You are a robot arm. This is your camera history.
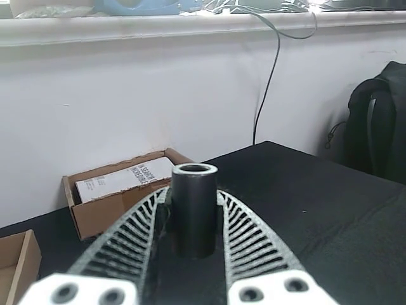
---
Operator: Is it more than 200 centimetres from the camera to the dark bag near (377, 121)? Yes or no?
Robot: no
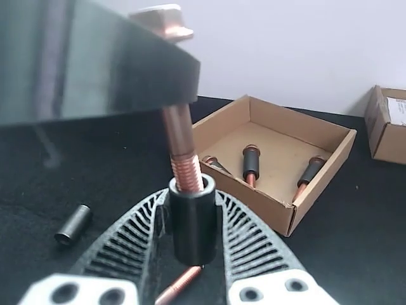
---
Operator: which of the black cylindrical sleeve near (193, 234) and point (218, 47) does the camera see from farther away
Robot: point (218, 47)
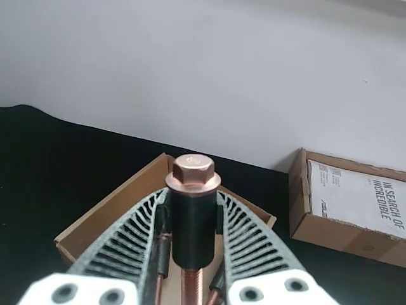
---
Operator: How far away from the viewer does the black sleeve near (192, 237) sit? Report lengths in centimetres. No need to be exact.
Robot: about 12 centimetres
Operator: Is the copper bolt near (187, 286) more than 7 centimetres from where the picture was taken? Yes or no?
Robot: yes
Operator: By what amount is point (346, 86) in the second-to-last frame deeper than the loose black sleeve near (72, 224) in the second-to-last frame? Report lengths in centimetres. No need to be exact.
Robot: about 13 centimetres
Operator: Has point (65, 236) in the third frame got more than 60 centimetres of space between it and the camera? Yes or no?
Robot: no
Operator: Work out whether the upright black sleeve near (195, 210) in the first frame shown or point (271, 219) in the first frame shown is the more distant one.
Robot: point (271, 219) in the first frame shown
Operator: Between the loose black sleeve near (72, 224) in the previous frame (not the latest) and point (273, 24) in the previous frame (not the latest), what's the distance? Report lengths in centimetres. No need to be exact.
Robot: about 36 centimetres
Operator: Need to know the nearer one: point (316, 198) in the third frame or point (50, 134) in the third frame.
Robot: point (316, 198) in the third frame
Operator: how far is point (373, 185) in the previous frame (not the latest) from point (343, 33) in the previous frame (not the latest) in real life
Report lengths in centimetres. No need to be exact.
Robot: about 21 centimetres
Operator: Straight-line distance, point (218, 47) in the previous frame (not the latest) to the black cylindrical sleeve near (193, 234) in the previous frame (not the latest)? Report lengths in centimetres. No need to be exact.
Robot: about 39 centimetres
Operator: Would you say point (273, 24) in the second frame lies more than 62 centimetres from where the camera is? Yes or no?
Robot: no
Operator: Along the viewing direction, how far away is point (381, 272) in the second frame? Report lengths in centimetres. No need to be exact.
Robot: about 24 centimetres
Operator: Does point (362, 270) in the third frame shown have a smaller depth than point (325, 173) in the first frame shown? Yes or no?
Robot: yes
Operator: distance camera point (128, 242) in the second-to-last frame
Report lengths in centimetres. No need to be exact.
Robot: about 10 centimetres
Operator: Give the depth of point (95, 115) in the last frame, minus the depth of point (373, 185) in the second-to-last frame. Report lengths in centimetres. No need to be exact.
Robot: 10 centimetres
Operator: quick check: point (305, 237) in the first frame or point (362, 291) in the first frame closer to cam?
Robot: point (362, 291) in the first frame
